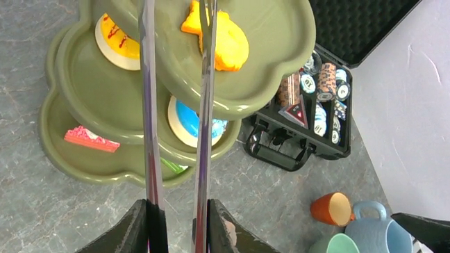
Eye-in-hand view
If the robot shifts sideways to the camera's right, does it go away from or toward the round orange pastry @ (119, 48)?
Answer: Away from
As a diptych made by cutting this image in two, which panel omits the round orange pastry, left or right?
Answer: Right
